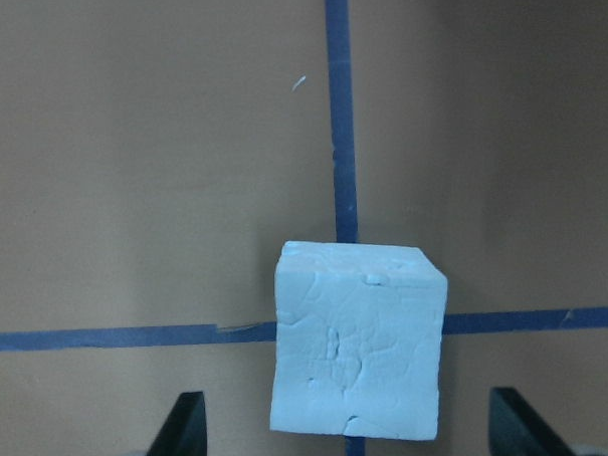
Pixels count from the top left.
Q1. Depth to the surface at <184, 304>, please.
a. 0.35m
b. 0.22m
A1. b

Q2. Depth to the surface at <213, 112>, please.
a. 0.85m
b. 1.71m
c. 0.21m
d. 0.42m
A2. c

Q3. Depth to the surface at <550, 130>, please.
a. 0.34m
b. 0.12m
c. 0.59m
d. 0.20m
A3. d

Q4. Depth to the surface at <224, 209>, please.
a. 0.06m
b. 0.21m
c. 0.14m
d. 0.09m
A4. b

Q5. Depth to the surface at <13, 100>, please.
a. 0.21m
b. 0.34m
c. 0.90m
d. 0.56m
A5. a

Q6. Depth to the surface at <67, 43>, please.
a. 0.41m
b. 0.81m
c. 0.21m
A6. c

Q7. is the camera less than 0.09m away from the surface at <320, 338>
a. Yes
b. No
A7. b

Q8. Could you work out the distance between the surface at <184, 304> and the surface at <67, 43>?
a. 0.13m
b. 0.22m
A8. a

